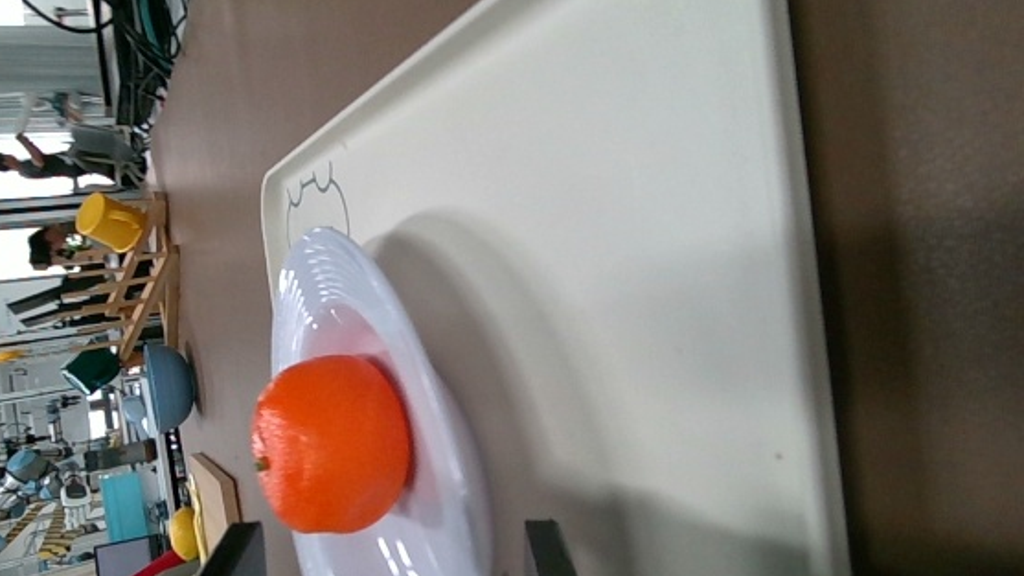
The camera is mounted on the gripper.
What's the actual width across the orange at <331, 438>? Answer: ~65 mm
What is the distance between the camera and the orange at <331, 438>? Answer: ~279 mm
